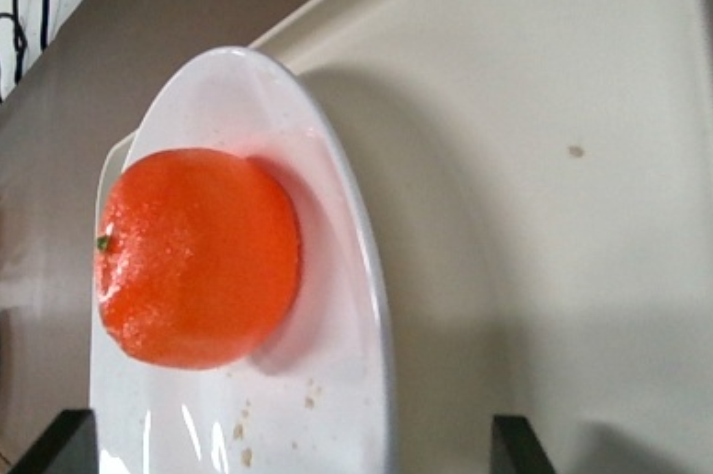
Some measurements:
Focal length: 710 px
1. Is the orange @ (x=197, y=265) more than 100 millimetres in width? Yes or no?
No
2. Which is more close to camera, the orange @ (x=197, y=265) or the plate @ (x=250, y=467)?
The orange
